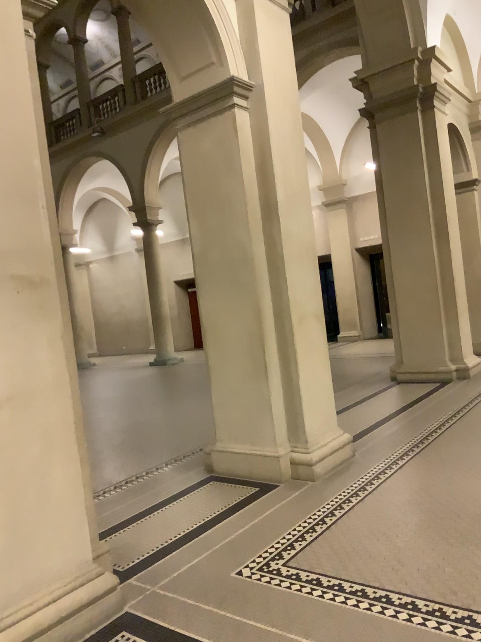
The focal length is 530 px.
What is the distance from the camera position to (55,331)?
2.61 meters

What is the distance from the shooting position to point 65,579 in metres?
2.55

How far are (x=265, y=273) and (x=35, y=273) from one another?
216cm

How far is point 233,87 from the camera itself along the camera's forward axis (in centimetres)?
434

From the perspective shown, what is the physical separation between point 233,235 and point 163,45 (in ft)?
5.56

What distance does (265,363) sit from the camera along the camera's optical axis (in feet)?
14.4

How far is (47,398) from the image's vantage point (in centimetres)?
254

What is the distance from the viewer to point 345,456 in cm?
459

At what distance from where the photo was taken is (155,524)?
364 centimetres

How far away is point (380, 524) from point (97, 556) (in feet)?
5.51

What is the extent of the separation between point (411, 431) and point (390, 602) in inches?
107

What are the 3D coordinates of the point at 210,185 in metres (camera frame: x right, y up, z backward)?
(-0.24, 1.08, -4.48)

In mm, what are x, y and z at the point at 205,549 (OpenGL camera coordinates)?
(-203, -1402, -3186)

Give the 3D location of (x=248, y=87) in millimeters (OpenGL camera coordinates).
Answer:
(71, 1849, -4371)

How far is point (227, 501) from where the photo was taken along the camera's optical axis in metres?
3.94

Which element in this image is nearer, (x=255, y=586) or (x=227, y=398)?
(x=255, y=586)

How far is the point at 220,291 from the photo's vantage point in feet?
14.8

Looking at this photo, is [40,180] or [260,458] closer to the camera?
[40,180]

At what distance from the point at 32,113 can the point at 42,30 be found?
63 cm

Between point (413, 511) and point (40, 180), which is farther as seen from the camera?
point (413, 511)

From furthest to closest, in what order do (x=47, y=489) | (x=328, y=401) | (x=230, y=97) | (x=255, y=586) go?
1. (x=328, y=401)
2. (x=230, y=97)
3. (x=255, y=586)
4. (x=47, y=489)

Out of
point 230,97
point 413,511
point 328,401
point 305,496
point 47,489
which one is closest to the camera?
point 47,489

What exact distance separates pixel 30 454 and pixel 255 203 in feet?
8.74
